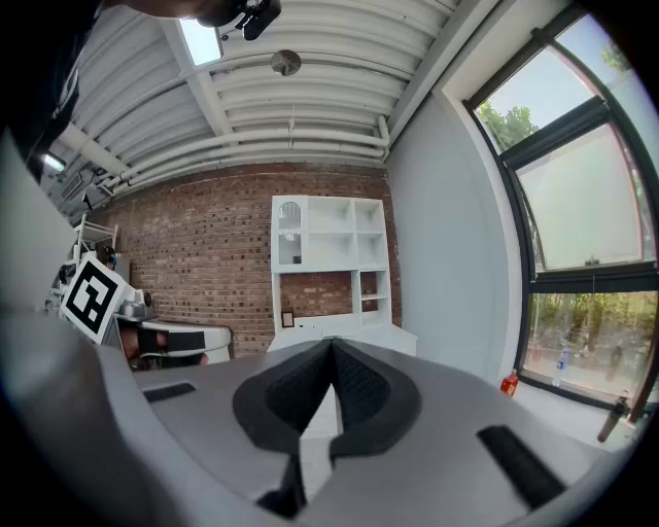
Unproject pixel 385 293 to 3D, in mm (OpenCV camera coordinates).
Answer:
(501, 281, 1407)

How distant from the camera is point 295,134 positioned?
125.5 cm

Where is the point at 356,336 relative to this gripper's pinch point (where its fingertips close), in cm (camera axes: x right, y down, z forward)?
(19.7, 50.3, 102.6)

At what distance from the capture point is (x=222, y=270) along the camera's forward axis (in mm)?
1462

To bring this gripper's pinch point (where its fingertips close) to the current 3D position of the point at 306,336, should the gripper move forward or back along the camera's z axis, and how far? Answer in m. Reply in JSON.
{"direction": "forward", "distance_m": 1.067}

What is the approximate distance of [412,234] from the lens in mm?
1504

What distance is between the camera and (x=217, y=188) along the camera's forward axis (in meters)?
1.537

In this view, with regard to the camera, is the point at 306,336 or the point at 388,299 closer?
the point at 306,336

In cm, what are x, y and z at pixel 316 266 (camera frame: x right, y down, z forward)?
(-12.7, 1.8, 127.7)

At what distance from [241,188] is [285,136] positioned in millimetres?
787

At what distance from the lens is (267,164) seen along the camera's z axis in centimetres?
166.8

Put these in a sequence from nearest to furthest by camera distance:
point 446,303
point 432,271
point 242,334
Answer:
point 446,303, point 432,271, point 242,334

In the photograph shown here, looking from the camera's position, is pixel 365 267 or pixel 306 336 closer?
pixel 306 336

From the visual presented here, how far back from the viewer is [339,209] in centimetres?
158.0

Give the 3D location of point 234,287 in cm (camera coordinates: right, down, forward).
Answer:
(-101.9, 24.8, 146.5)

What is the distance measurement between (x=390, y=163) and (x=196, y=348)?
236.6cm

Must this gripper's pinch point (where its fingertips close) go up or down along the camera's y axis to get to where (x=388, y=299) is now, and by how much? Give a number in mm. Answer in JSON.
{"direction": "down", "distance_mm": 269}

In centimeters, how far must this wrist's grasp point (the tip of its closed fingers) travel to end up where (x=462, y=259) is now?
125.1

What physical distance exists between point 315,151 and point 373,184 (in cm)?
81.9

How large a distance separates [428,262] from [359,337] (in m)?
0.889

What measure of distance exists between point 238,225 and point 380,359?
1861mm

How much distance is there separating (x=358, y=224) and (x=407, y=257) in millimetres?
643

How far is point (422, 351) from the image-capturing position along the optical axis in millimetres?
1300

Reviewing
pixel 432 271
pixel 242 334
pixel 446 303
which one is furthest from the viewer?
pixel 242 334

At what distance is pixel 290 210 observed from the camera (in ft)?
4.246

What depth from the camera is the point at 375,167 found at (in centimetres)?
189.1

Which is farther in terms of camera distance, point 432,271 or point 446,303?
point 432,271
